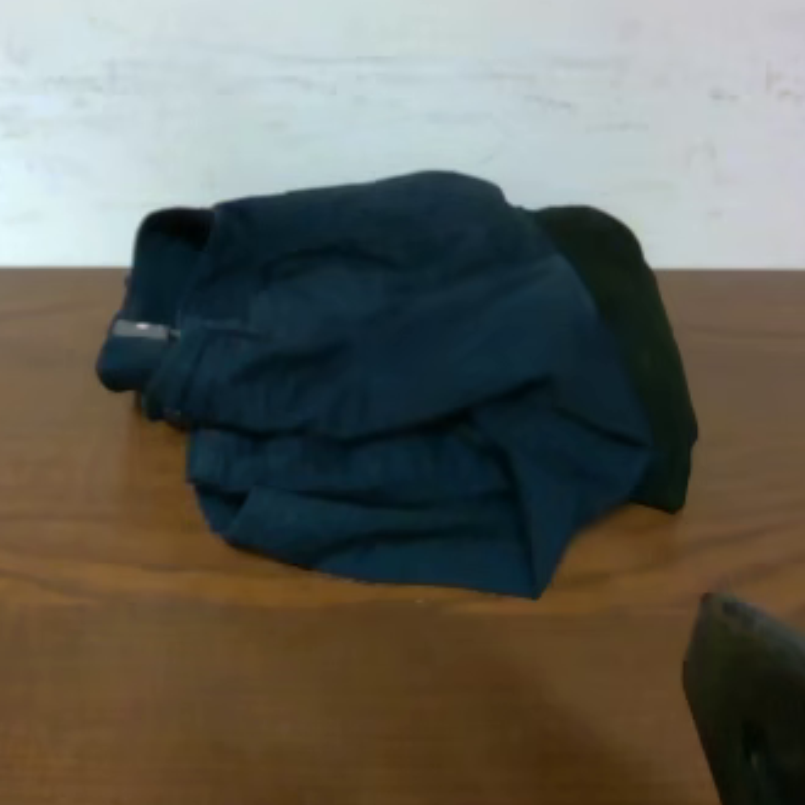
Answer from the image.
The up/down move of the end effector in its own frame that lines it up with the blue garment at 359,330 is 3 in down.
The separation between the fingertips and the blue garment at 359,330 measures 12 in.
